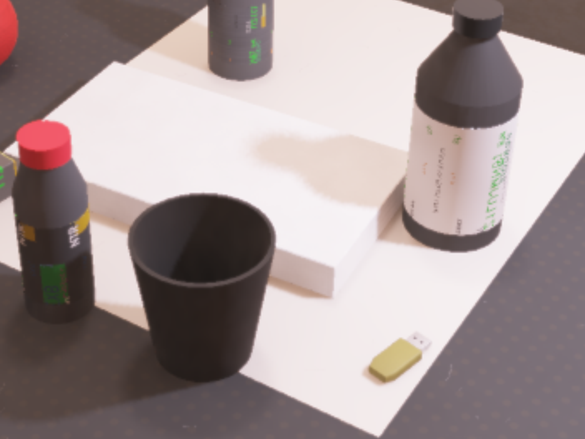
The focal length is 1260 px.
At what distance from the camera does the bottle located at column 240, row 10 appear, in mm? Roughly is fine. Tell me briefly.

946 mm, roughly.

Camera distance of the box located at column 238, row 155, in mm? Roughly is fine. Tell me briefly.

About 862 mm from the camera.

Estimate how far from the lens the cup located at column 201, row 250 is. Answer in mm. Roughly is fine. Tell me briefly.

Maybe 749 mm.

